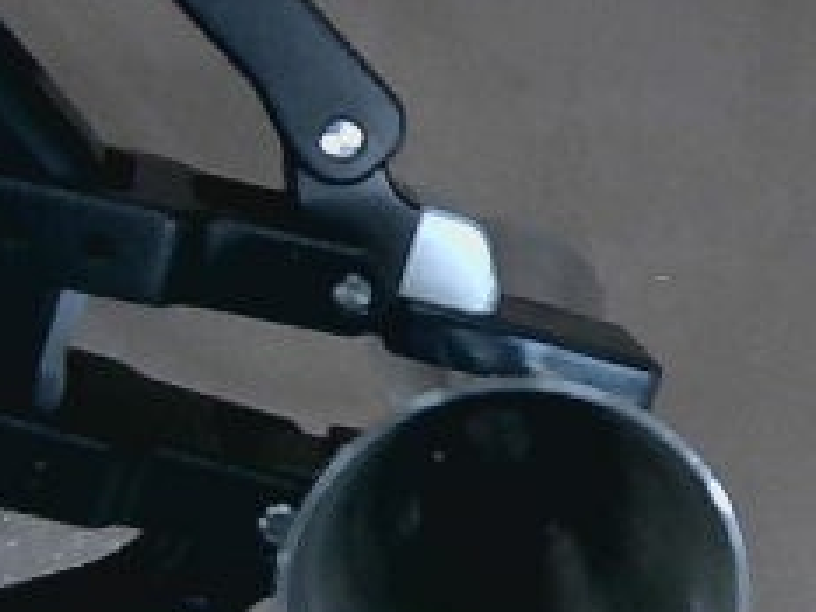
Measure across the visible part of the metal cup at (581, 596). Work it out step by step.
Real size ≈ 4.7 cm
Endpoints: (281, 596), (744, 596)
Apparent size = 744 - 281 = 463 px
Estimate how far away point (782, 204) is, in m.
0.35
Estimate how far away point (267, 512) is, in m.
0.20
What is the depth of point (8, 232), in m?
0.18
